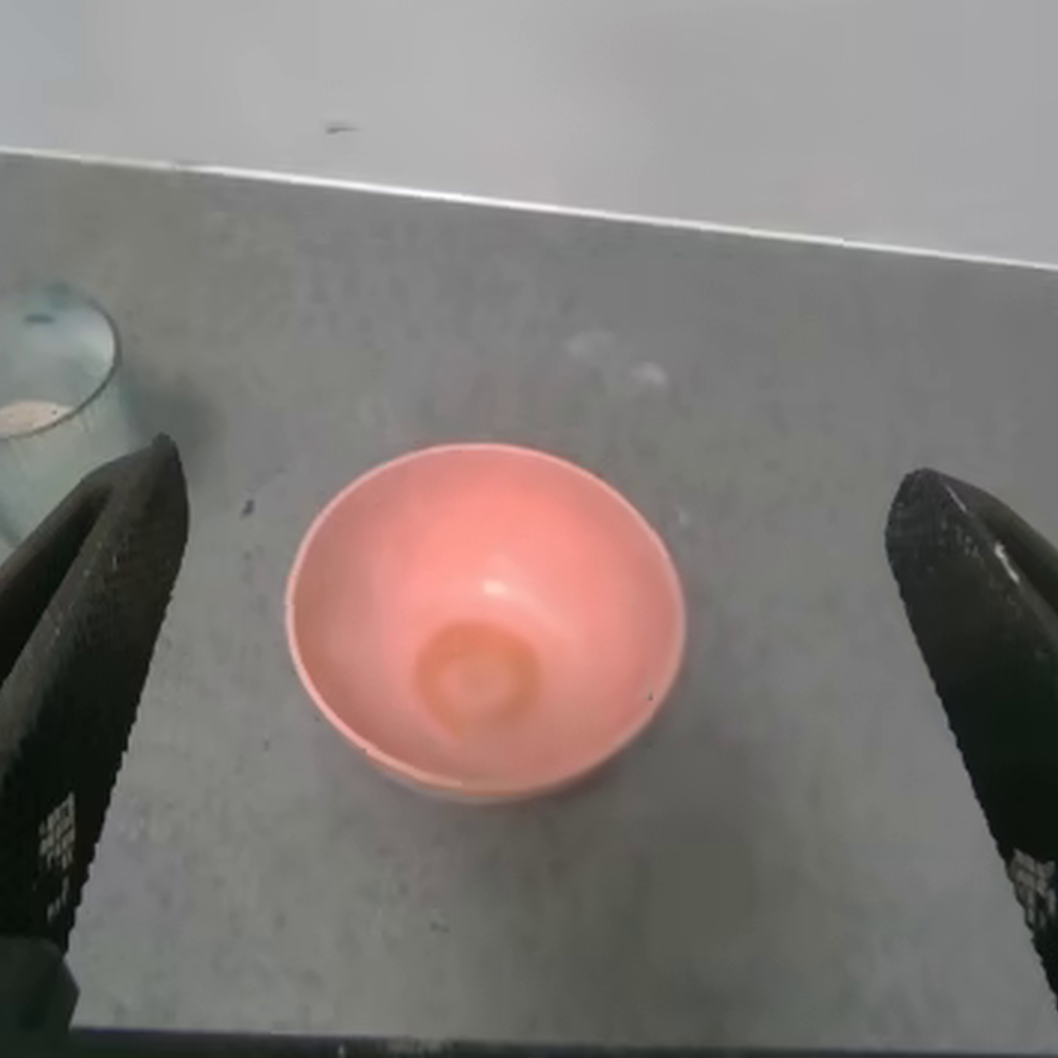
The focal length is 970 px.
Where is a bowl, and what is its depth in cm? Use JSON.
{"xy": [487, 618], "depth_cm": 43.2}
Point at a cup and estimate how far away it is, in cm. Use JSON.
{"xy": [22, 403], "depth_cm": 42.8}
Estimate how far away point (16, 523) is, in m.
0.405
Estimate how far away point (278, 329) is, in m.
0.543
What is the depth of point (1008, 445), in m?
0.507
